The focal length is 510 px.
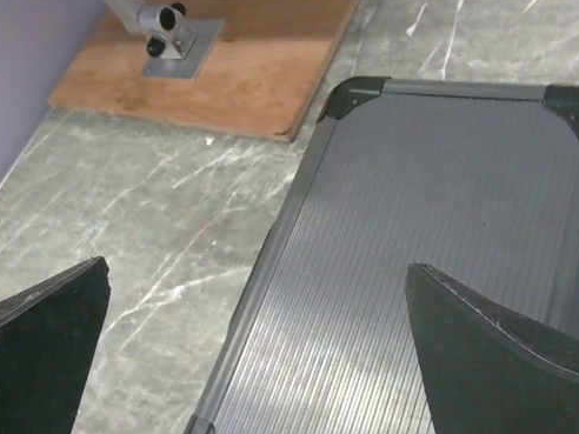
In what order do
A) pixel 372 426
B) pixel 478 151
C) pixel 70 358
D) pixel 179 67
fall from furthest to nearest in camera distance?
pixel 179 67
pixel 478 151
pixel 372 426
pixel 70 358

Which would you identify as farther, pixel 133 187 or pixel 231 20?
pixel 231 20

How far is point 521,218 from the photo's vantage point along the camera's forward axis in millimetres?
308

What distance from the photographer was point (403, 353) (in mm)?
299

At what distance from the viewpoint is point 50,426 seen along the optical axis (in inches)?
4.39

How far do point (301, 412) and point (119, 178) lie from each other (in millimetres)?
422

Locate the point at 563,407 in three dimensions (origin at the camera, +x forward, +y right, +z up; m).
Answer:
(0.069, 0.036, -0.025)

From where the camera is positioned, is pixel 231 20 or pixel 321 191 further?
pixel 231 20

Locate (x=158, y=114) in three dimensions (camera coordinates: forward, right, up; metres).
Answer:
(0.635, -0.166, 0.129)

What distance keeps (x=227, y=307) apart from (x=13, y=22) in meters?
0.573

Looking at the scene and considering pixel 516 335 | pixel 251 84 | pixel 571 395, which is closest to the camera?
pixel 571 395

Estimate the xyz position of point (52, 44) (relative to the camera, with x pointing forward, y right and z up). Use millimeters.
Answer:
(793, -378, 275)

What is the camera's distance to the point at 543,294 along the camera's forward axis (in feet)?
0.931

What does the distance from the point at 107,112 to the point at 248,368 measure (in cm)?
47.8

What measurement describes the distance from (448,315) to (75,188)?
62.6cm

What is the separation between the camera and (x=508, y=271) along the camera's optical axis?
29.7cm

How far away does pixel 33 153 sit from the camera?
0.729 m

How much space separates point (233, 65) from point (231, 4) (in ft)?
0.388

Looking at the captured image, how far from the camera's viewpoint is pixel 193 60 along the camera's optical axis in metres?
0.650

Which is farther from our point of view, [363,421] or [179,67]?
[179,67]

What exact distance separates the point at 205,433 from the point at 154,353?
18.4cm

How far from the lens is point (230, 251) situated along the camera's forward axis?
506mm

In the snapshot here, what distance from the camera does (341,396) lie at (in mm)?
301
